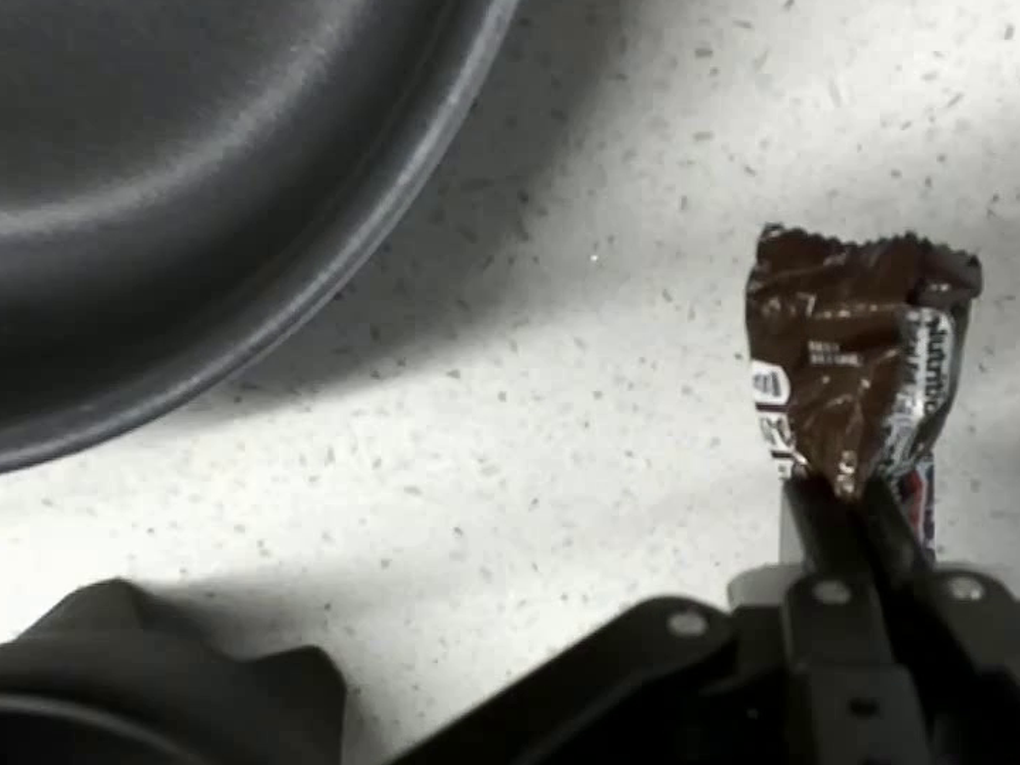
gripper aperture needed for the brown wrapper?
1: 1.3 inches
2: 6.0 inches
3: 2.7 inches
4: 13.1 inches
1
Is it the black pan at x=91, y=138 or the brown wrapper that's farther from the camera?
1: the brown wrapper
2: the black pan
2
